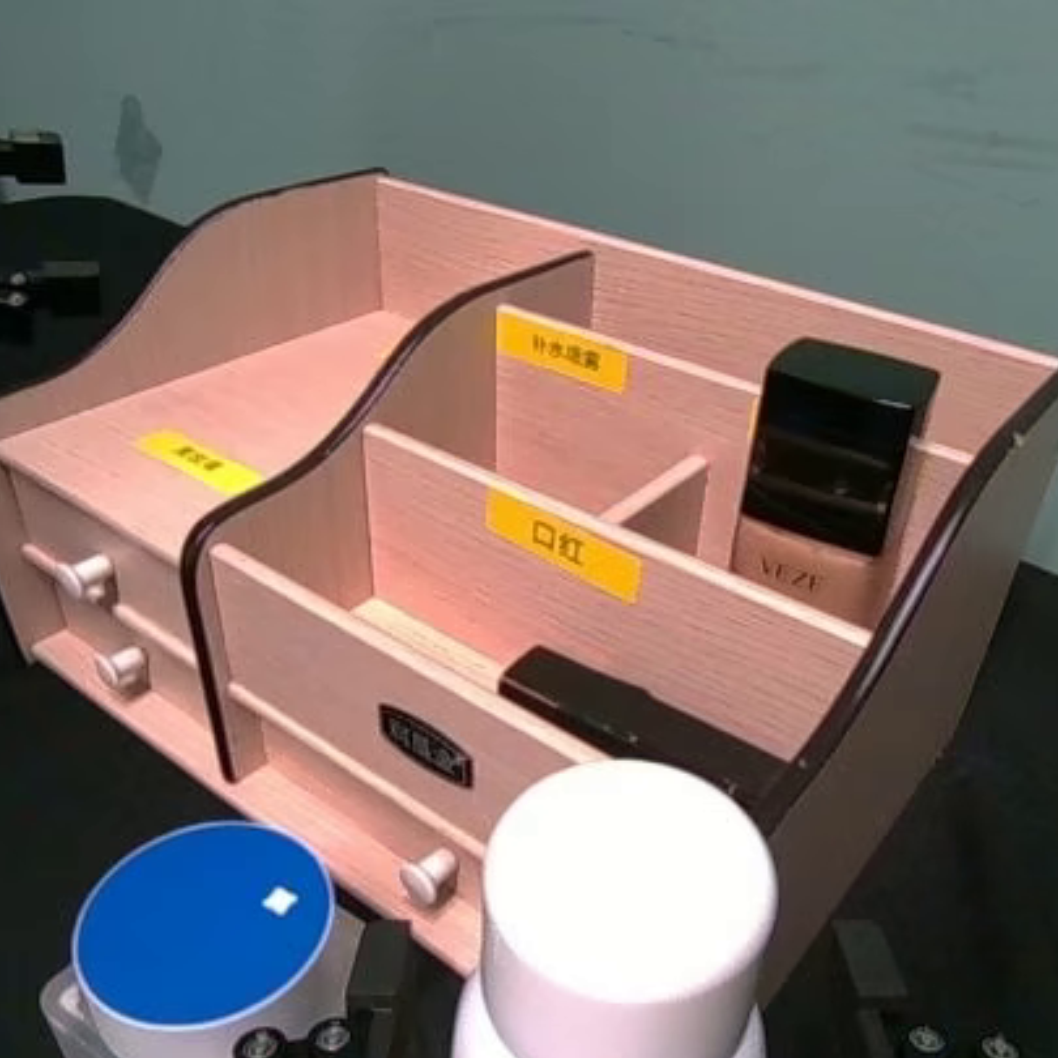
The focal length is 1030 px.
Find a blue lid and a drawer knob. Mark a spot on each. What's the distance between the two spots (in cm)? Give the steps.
Blue lid: at (205, 920), depth ≈ 21.7 cm
Drawer knob: at (432, 876), depth ≈ 26.9 cm
Offset in the image plane ≈ 4.1 cm
Depth offset = 26.9 - 21.7 = 5.2 cm
Total distance = √(offset in the image plane² + depth offset²) = √(4.1² + 5.2²) = 6.6 cm
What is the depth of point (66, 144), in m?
0.86
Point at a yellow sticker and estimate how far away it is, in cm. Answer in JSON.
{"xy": [531, 529], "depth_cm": 27.1}
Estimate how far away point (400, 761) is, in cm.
25.6
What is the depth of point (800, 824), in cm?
20.8
